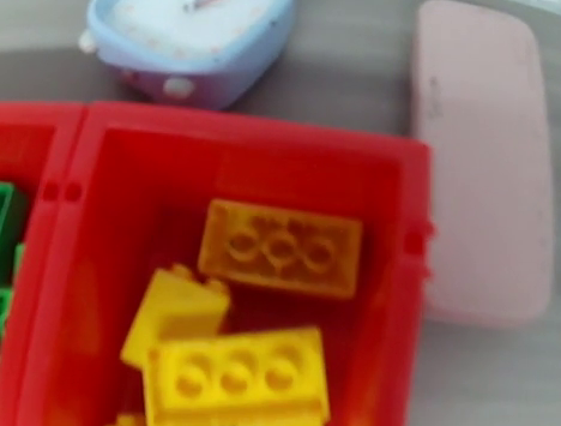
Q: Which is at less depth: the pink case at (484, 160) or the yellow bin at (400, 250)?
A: yellow bin
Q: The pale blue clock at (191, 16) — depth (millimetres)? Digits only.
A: 233
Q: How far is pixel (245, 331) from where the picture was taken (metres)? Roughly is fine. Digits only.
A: 0.21
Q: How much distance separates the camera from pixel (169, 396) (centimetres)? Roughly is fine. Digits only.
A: 17
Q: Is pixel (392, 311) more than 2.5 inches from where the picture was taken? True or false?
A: true
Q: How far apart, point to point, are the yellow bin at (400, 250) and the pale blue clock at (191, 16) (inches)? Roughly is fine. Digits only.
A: 6
